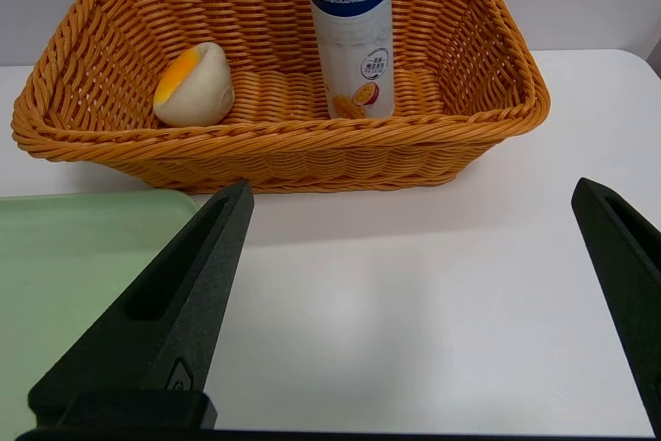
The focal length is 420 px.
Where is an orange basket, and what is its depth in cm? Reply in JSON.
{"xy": [280, 149], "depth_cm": 22.6}
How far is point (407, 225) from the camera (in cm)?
30.7
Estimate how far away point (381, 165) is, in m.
0.284
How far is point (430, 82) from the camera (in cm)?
37.5
